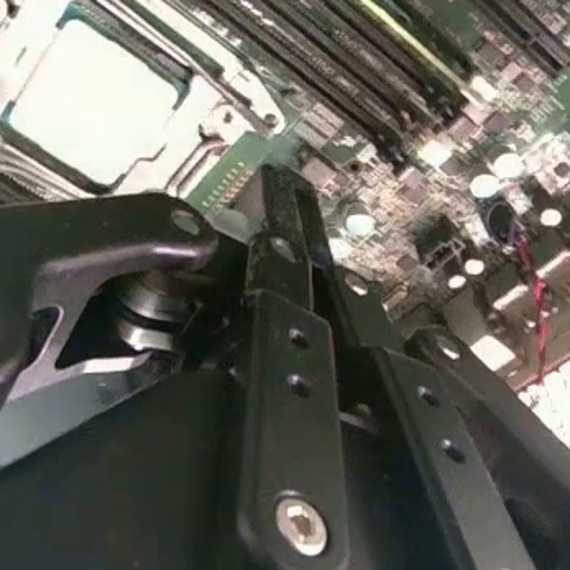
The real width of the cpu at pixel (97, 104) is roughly 44 millimetres.
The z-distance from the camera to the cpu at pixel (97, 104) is 202 millimetres.
